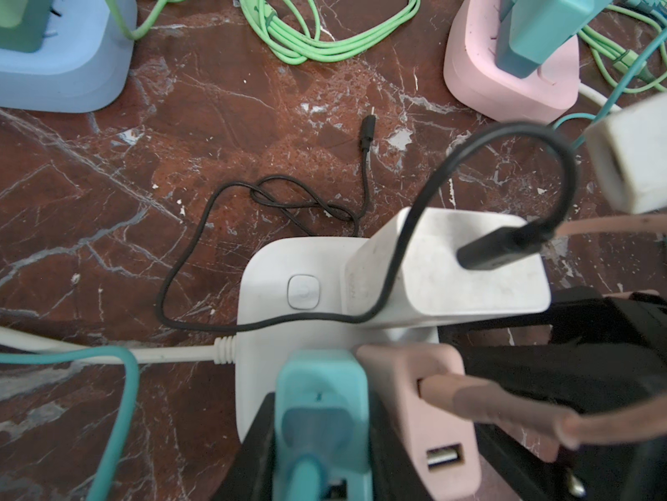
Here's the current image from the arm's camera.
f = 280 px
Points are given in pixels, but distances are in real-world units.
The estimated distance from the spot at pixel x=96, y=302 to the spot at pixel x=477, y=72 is 26.8 cm.
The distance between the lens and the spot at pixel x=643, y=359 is 8.8 cm.
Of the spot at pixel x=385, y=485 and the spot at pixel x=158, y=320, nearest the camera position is the spot at pixel x=385, y=485.
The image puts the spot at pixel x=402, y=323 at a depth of 9.6 cm.
